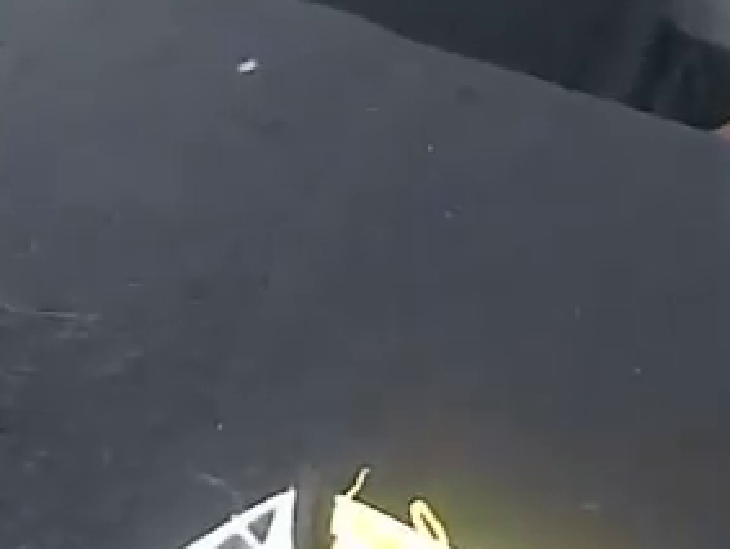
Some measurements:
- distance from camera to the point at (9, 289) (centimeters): 35
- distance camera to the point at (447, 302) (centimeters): 37
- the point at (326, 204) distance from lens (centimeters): 41
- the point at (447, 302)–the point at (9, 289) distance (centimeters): 13
